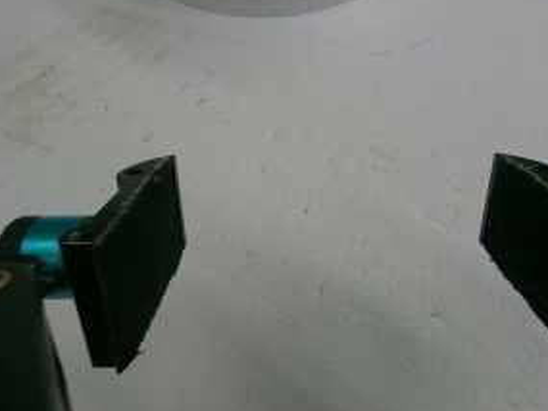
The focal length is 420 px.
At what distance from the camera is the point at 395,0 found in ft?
0.817

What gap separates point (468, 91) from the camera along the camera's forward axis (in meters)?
0.197

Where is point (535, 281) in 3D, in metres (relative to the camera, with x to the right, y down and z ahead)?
(0.056, 0.016, 0.087)

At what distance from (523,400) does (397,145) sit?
0.104 meters

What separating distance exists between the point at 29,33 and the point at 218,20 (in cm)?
10.5

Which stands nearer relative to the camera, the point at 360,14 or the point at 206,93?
the point at 206,93

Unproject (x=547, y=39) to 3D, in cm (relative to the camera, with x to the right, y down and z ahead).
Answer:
(15.1, -9.2, 22.1)

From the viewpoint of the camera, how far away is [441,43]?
22.1 centimetres

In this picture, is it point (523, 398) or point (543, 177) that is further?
point (523, 398)

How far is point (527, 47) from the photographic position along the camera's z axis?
0.217 m

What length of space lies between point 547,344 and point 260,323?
0.089m

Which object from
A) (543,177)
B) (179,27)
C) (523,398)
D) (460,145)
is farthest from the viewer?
(179,27)

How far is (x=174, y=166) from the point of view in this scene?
108mm

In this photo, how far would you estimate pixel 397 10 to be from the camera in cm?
24.3

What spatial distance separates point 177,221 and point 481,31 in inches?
8.28

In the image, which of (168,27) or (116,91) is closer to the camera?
(116,91)

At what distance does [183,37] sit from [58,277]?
0.187m

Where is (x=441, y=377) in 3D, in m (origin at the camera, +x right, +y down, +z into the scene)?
(0.049, 0.051, 0.120)

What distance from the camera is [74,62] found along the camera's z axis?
0.726 feet

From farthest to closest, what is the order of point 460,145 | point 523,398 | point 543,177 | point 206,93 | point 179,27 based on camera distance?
point 179,27
point 206,93
point 460,145
point 523,398
point 543,177

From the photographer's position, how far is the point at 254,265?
0.476ft

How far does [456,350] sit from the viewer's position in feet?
0.408

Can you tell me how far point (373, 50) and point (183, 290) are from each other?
159mm
